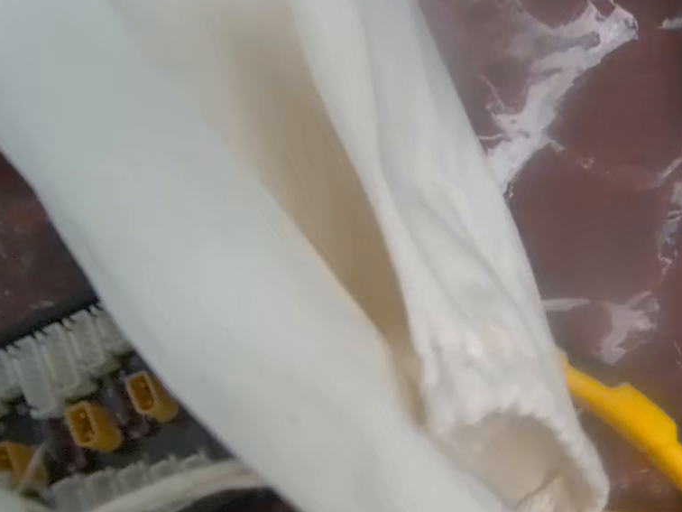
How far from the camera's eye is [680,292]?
178 millimetres

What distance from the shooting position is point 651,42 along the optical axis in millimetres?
215

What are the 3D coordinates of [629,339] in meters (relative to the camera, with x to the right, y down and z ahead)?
(0.090, 0.024, 0.175)

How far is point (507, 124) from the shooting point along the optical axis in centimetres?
21.1

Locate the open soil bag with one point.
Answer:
(308,199)

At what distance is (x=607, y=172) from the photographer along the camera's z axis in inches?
7.80

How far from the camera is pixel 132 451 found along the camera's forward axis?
0.601 feet

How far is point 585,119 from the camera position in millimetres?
207

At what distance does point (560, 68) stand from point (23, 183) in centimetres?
18.0

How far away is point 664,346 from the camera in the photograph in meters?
0.173

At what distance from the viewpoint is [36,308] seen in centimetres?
21.1

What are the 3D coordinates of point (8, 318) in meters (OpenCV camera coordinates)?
(-0.092, 0.019, 0.212)
